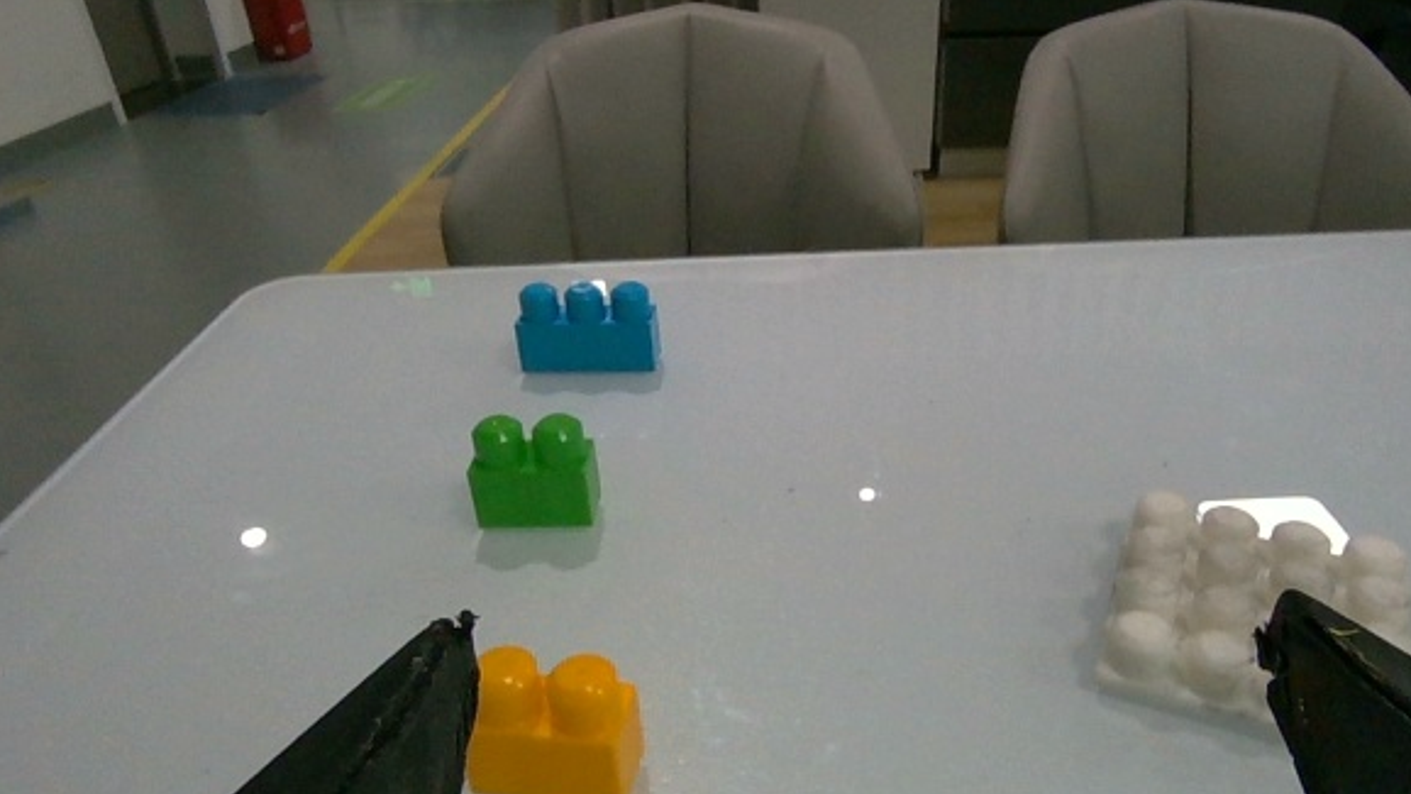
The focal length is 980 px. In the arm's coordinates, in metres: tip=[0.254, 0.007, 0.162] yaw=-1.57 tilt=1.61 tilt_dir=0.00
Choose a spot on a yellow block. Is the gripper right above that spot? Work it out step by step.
Yellow block: pixel (557, 726)
Going straight down, the gripper lands: below the picture
Offset right in the picture ≈ -0.077 m
Offset up in the picture ≈ 0.186 m
Picture right, in the arm's axes = (cos(yaw), sin(yaw)) = (cos(-1.57), sin(-1.57)) = (0.001, -1.000)
Picture up, in the arm's axes = (-sin(yaw), cos(yaw)) = (1.000, 0.001)
Move = offset right × picture right + offset up × picture up = -0.077 × (0.001, -1.000) + 0.186 × (1.000, 0.001) = (0.186, 0.077) m
Target = tip + move = (0.254, 0.007) + (0.186, 0.077) = (0.440, 0.084) m
Distance to move = √(0.186² + 0.077²) = 0.201 m
Lined up (within 0.02 m)? 0.201 ≥ 0.02, so no
